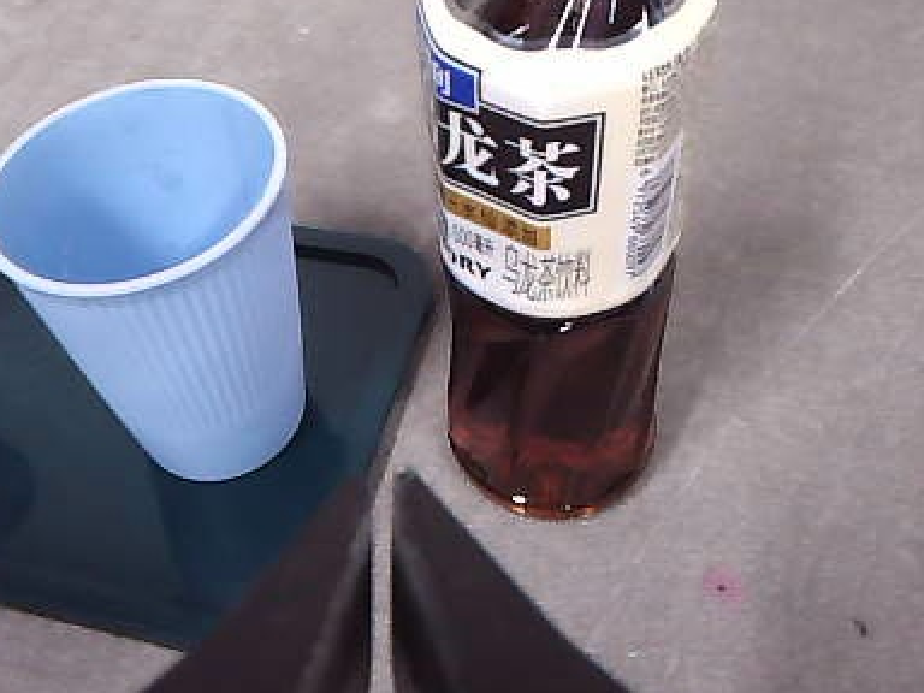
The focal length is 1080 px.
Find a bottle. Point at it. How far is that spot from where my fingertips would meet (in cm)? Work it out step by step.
Where the fingertips would meet: at (384, 512), depth: about 12.3 cm
Bottle: at (566, 20), depth: about 20.4 cm
Ahead = object depth - fingertip depth = 20.4 - 12.3 = 8.1 cm
Right of the fingertips: about 3.5 cm
Down from the fingertips: about -7.3 cm
Distance = sqrt(ahead^2 + right^2 + down^2) = sqrt(8.1^2 + 3.5^2 + (-7.3)^2) = 11.5 cm
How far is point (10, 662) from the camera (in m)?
0.32
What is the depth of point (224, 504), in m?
0.34
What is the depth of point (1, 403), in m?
0.37
